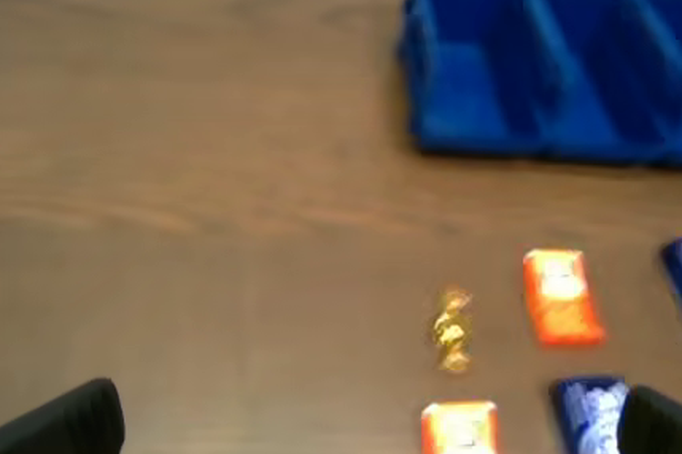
Report the vector from the camera to the gold candy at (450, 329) as three numbers in centimeters, with axes x right, y forward, z up. -> [5.6, 31.8, -6.4]
Tell me the coordinates of the orange packet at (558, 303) in the camera's frame of reference, where the axes are x right, y forward, z up, in centimeters. -> [13.0, 33.5, -5.1]
